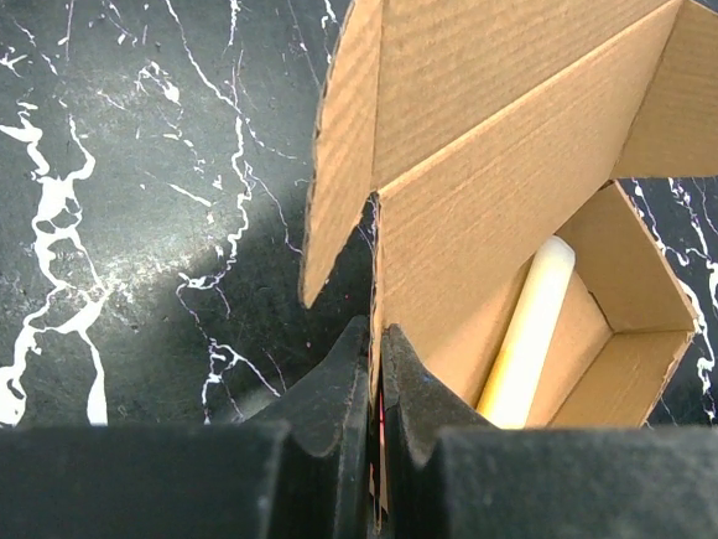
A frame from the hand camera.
> Depth reading at the point at (x=354, y=60)?
8.3 cm
> which is nearer, the point at (x=703, y=364) or the point at (x=592, y=155)
the point at (x=592, y=155)
> which of the point at (x=81, y=267) and the point at (x=583, y=362) does the camera see from farther away
the point at (x=583, y=362)
> Which of the two, the point at (x=597, y=307) or the point at (x=192, y=207), is further from the camera?
the point at (x=597, y=307)
> how far the point at (x=597, y=307) from the point at (x=583, y=362)
3.5 cm
> Give an estimate of the distance between the point at (x=592, y=155) and the point at (x=192, y=207).
16.5 cm
